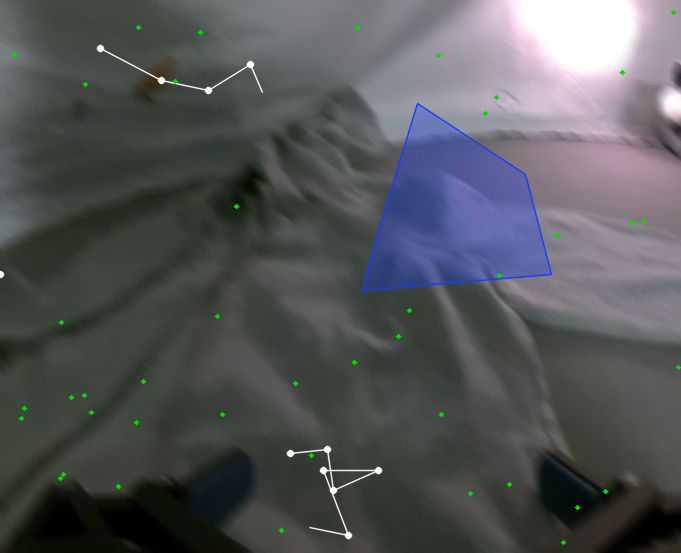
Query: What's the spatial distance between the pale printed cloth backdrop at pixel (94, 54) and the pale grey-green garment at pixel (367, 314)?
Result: 51.8 cm
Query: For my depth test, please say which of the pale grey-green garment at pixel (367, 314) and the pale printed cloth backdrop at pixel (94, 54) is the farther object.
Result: the pale printed cloth backdrop
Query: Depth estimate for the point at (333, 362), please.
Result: 22.4 cm
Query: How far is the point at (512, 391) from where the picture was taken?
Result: 18.8 cm
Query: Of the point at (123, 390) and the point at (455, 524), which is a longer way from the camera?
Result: the point at (123, 390)
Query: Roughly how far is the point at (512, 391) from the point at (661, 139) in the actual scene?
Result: 48.5 cm
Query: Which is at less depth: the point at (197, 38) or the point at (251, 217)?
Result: the point at (251, 217)
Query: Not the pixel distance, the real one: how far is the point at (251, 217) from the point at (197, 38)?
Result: 28.3 cm
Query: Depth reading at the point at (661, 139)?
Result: 44.6 cm
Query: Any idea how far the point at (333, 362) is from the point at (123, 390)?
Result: 13.1 cm
